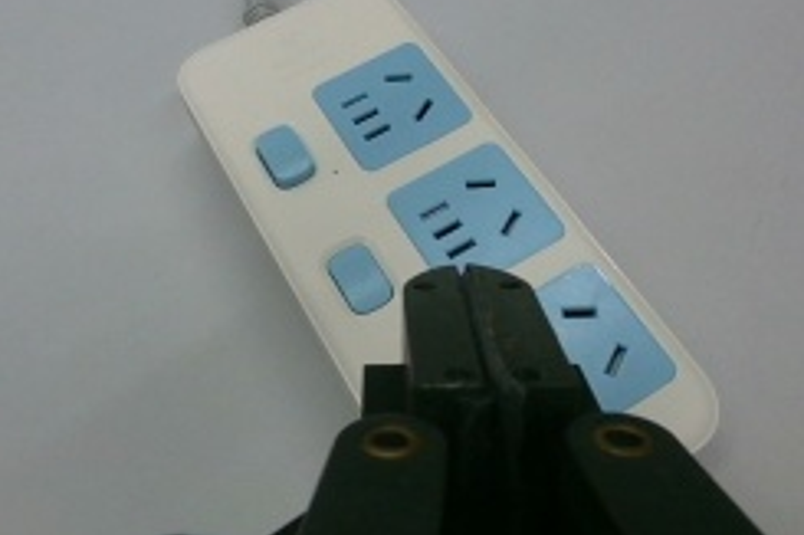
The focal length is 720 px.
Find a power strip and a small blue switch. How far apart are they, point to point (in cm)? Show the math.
Power strip: pixel (392, 185), depth ≈ 18.6 cm
Small blue switch: pixel (352, 267), depth ≈ 17.6 cm
Gap in the image plane ≈ 2.3 cm
Depth gap = 18.6 - 17.6 = 1.0 cm
Distance = √(gap in the image plane² + depth gap²) = √(2.3² + 1.0²) = 2.5 cm
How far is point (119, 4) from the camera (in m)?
0.26
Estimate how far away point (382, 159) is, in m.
0.19
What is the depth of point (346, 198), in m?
0.18
